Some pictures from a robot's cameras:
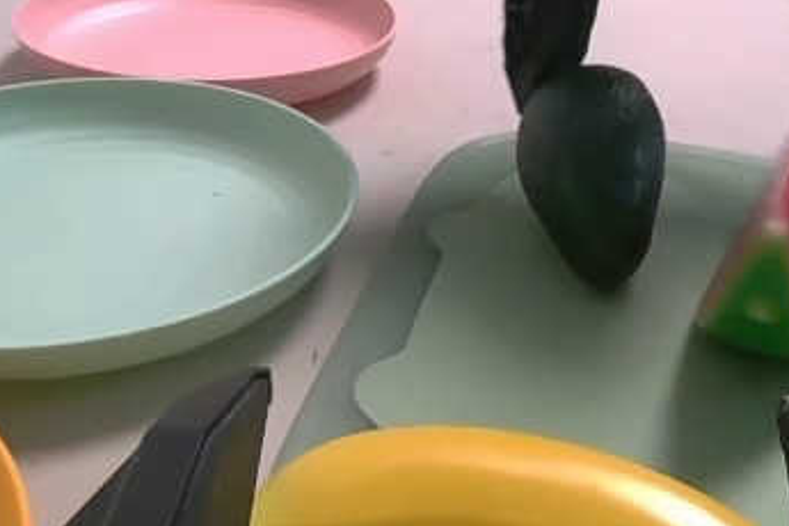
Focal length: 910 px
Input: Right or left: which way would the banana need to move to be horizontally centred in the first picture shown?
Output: left
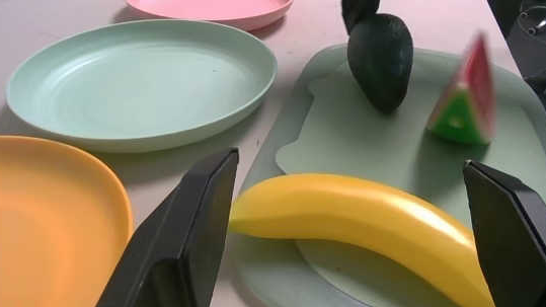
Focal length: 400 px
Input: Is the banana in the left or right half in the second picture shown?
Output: right
